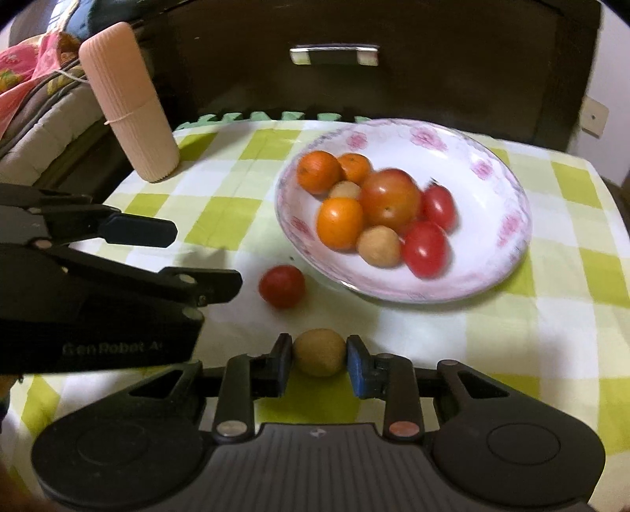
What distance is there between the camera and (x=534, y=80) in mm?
186

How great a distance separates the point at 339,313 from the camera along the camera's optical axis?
0.607 ft

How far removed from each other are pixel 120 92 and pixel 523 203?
35.6cm

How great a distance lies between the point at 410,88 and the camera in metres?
0.259

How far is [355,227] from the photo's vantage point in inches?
7.11

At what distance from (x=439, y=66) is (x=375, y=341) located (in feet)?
0.894

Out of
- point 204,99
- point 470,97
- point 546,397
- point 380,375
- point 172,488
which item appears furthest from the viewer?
point 204,99

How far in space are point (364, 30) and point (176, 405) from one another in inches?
13.00

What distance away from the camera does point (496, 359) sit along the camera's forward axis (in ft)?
0.495

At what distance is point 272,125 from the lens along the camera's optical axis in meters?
0.318

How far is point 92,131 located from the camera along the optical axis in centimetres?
27.2

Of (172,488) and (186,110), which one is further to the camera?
(186,110)

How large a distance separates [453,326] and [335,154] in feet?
0.557

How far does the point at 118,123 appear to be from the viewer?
0.707ft

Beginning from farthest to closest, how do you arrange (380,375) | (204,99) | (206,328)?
(204,99)
(206,328)
(380,375)

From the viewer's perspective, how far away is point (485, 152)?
0.667 feet

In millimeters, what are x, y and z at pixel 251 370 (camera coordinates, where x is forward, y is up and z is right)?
(95, -33, -23)

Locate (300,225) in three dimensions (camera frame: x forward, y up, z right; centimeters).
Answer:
(19.9, 3.3, -1.2)

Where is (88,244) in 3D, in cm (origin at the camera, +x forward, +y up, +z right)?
(25.2, 3.3, -25.6)

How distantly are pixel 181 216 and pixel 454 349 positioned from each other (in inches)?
9.92

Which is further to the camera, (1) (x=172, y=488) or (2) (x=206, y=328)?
(2) (x=206, y=328)

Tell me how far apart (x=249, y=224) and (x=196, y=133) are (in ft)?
0.705

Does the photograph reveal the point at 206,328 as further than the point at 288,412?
Yes
